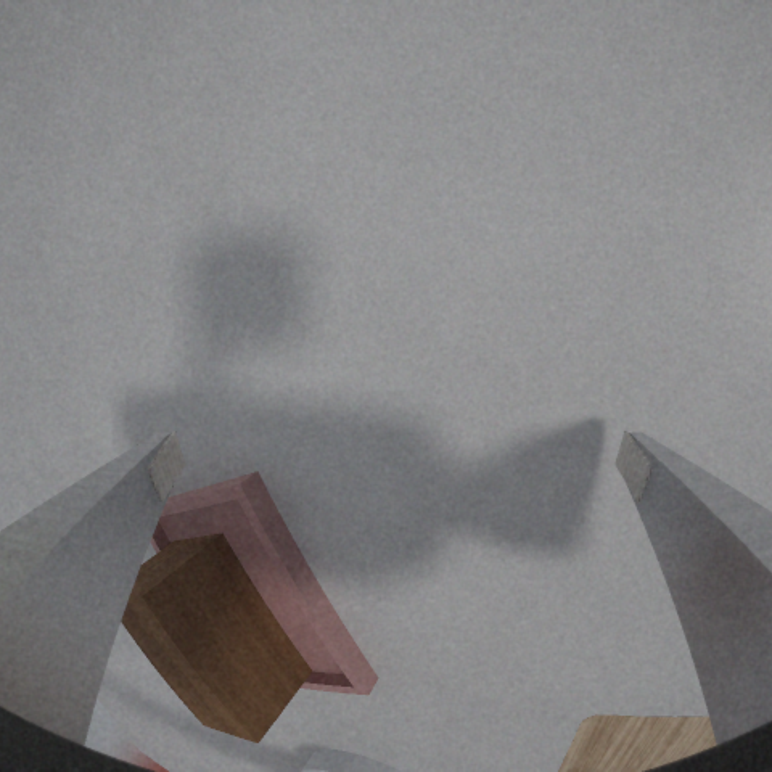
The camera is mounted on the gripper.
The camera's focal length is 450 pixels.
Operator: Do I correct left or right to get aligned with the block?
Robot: left
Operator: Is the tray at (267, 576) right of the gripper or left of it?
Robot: left
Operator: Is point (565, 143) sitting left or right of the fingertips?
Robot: right
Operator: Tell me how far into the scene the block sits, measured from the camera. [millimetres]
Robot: 143 millimeters
